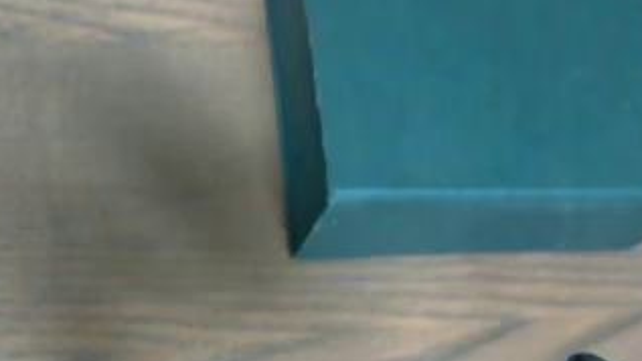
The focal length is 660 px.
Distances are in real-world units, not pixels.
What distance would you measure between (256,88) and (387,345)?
16.1cm

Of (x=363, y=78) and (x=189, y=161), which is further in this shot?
(x=189, y=161)

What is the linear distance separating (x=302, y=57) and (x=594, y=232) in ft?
0.588

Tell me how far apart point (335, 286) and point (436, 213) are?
2.82 inches

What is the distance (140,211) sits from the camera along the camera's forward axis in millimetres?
337

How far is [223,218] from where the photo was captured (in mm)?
348

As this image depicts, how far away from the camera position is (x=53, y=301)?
30.7cm

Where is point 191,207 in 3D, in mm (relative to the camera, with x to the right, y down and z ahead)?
(-69, 14, 345)

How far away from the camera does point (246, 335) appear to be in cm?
32.6

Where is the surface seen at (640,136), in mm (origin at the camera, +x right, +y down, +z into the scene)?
(152, -21, 332)

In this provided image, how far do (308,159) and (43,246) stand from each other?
0.455 feet

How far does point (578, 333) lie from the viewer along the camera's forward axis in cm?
37.4

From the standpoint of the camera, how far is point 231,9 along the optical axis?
1.327 ft

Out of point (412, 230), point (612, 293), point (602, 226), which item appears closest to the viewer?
point (412, 230)

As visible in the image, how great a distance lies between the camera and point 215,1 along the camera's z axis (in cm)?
40.4

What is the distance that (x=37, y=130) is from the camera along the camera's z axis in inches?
13.37

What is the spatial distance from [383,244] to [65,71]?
0.655 ft

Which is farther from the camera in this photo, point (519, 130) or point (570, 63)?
point (570, 63)

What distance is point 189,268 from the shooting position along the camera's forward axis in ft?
1.088

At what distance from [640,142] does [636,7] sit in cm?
8.6

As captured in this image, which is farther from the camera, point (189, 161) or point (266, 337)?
point (189, 161)

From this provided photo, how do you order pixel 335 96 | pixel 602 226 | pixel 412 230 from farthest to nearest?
1. pixel 602 226
2. pixel 412 230
3. pixel 335 96

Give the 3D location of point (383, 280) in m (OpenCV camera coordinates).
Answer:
(0.032, 0.053, 0.357)
